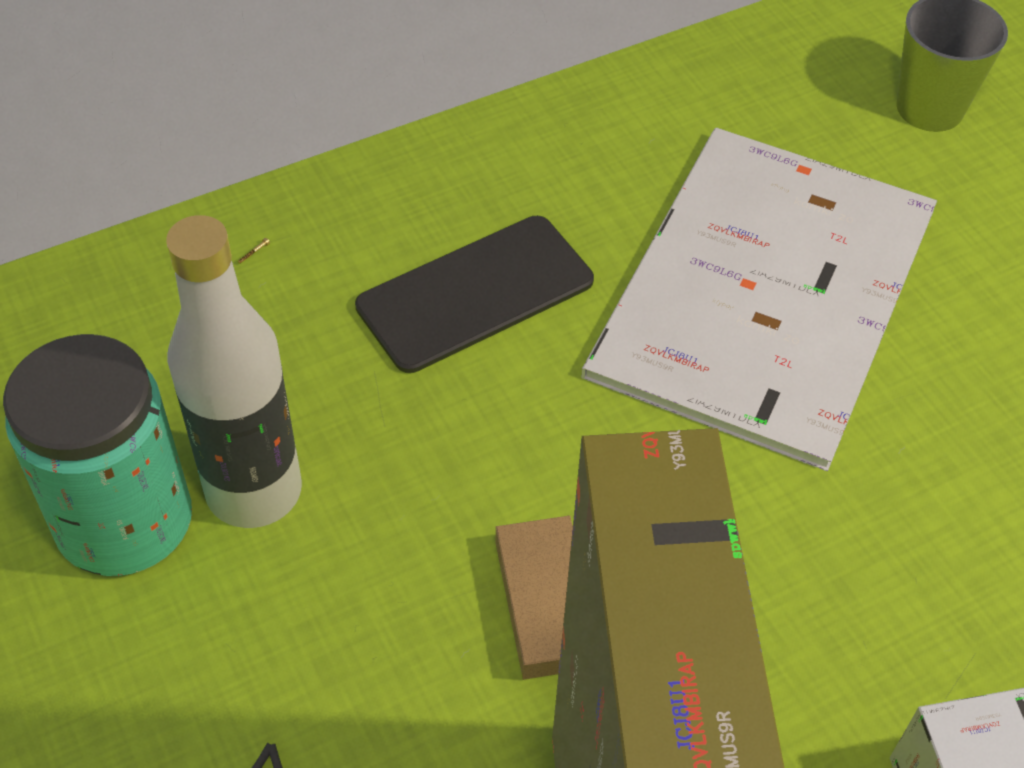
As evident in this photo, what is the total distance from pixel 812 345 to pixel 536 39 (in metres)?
1.557

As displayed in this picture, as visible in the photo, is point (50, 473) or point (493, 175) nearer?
point (50, 473)

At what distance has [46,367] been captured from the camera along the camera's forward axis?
81.3cm

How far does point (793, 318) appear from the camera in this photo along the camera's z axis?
3.294 ft

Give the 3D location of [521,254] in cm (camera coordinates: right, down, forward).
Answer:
(0.7, -9.0, 103.8)

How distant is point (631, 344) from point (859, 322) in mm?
155

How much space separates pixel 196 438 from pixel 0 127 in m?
1.632

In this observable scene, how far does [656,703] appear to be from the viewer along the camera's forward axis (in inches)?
20.75

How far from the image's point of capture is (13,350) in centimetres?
99.1

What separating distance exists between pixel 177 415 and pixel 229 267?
0.230 metres

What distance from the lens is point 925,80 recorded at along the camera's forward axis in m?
1.088

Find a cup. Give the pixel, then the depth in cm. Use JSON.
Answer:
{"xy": [941, 77], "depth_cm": 107.7}

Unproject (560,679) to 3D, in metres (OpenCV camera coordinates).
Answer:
(0.025, 0.150, 0.759)

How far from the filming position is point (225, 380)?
2.617ft

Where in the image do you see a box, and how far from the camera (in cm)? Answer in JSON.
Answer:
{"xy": [536, 588], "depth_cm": 86.9}

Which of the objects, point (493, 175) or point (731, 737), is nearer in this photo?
point (731, 737)

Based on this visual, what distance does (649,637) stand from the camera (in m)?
0.542

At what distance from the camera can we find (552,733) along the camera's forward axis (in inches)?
32.73

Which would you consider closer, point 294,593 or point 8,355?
point 294,593
